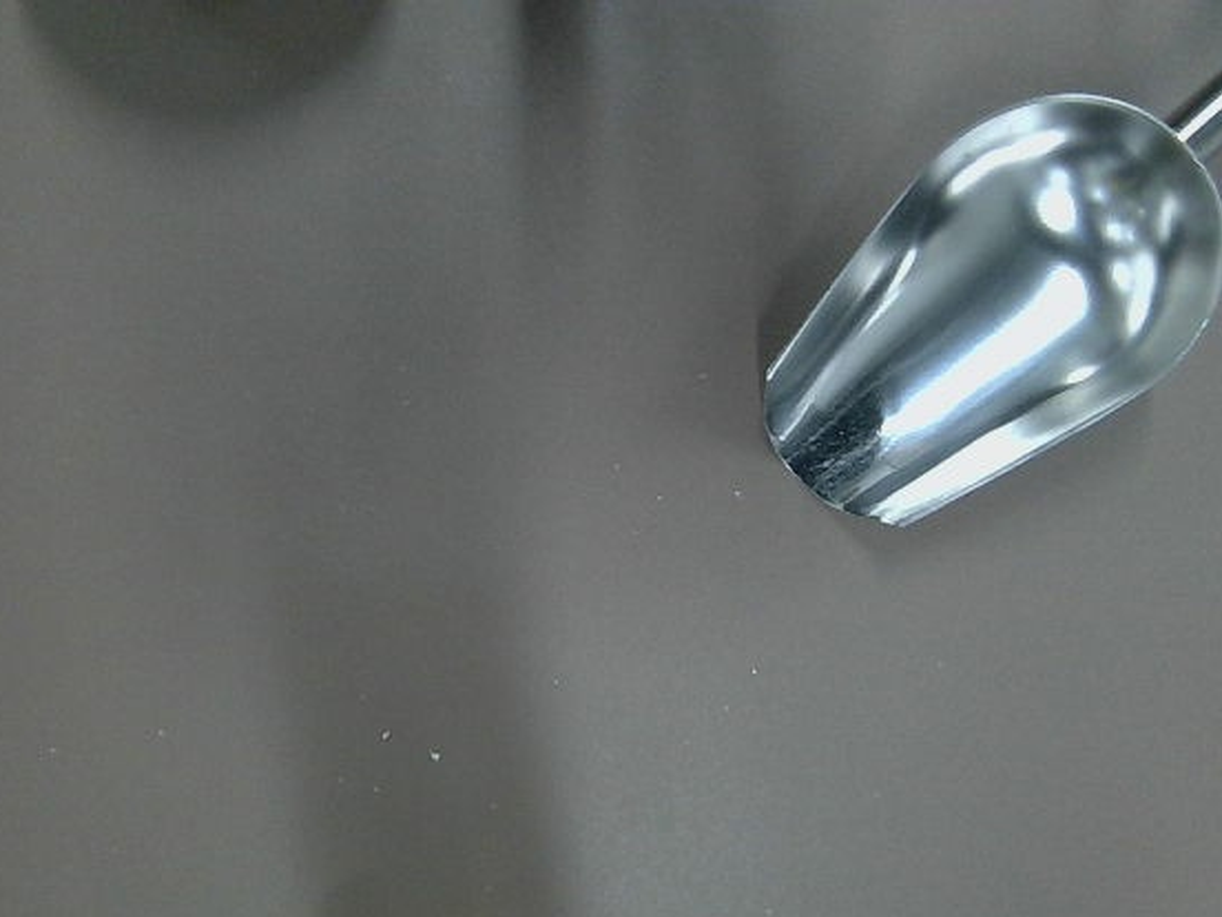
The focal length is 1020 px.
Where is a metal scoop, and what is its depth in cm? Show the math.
Location: (997, 300)
Opposite edges: (974, 126), (1129, 399)
Apparent size = sqrt((1129 - 974)^2 + (399 - 126)^2) = 314 px
Real size: about 10.0 cm
Distance from the camera = focal length * real size / apparent size = 1020 * 10.0 / 314 = 32.5 cm
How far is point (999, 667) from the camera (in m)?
0.357
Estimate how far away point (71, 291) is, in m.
0.363
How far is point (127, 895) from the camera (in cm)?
37.6
